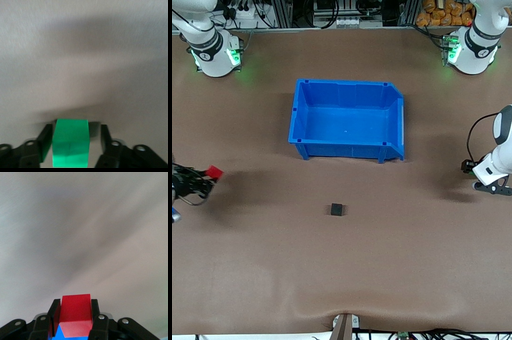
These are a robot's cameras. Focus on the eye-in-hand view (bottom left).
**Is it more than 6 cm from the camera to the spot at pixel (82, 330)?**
yes

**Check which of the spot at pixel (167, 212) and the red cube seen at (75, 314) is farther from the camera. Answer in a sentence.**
Of the spot at pixel (167, 212) and the red cube seen at (75, 314), the one with the larger depth is the spot at pixel (167, 212).

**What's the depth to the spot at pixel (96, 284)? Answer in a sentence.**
Along the camera's viewing axis, the spot at pixel (96, 284) is 31 cm out.

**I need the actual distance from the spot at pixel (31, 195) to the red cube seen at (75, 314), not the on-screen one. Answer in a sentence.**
The segment joining the spot at pixel (31, 195) and the red cube seen at (75, 314) has a length of 15 cm.

